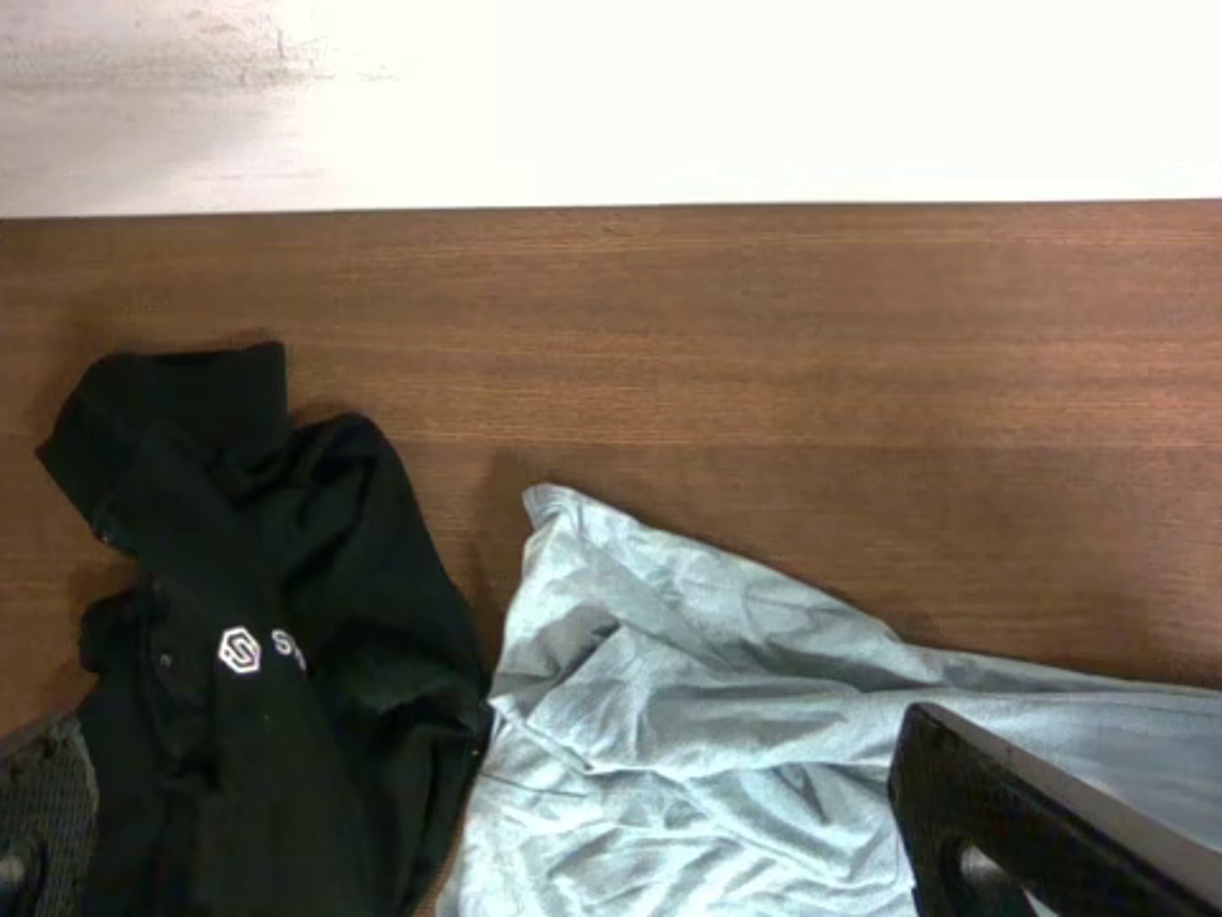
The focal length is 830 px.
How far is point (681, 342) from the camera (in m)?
0.476
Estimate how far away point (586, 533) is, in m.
0.435
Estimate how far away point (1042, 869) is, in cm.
7.0
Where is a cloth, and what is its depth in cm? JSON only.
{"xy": [283, 714], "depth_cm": 38.1}
